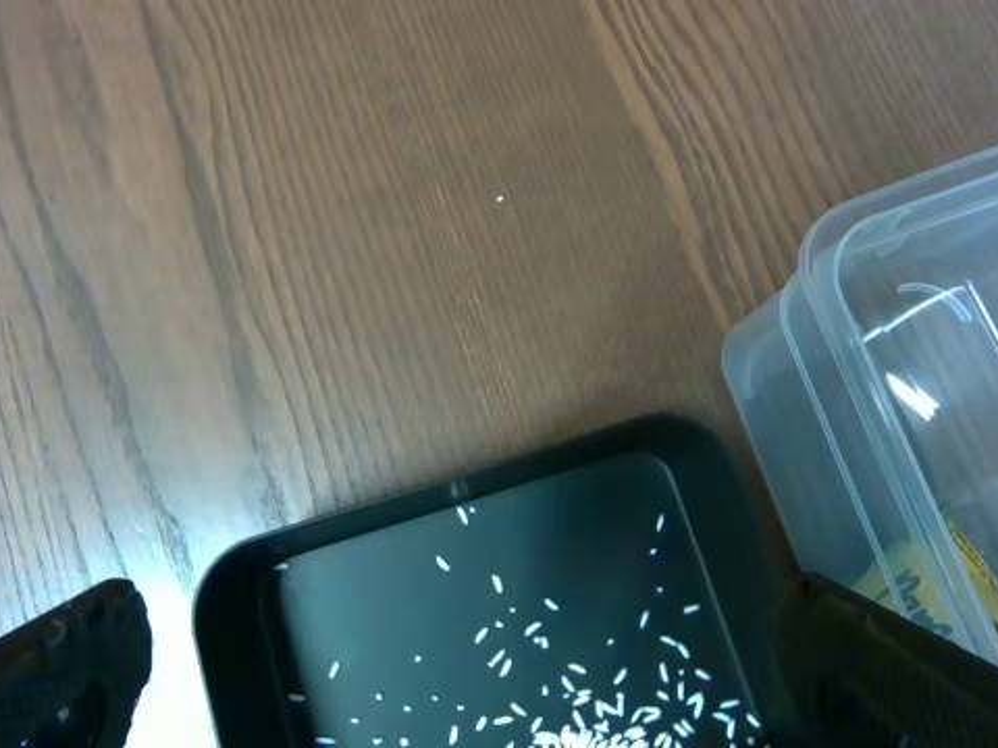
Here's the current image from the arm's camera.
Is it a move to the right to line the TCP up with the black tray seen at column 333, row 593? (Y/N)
N.
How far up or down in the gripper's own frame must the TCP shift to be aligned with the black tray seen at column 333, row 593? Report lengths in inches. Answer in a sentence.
The gripper's vertical error to the black tray seen at column 333, row 593, expressed in its own frame, is 4.5 inches down.
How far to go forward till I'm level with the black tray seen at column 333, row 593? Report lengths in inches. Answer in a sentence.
Along the gripper's pointing direction, the black tray seen at column 333, row 593 lies ahead of the fingertips by 4.9 inches.
